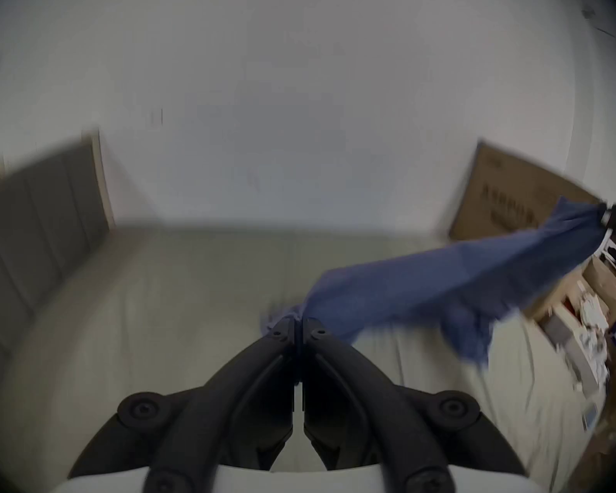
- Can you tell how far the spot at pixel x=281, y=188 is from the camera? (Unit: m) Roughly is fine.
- Roughly 0.72 m.
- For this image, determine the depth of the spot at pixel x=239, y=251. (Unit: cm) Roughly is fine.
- 57 cm.
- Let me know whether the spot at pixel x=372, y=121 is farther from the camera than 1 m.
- No
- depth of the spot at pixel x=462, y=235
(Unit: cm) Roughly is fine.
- 84 cm or so.
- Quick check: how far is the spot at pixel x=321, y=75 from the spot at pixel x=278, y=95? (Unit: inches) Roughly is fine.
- That's roughly 6 in.
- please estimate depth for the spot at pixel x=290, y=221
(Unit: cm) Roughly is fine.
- Its depth is about 79 cm.
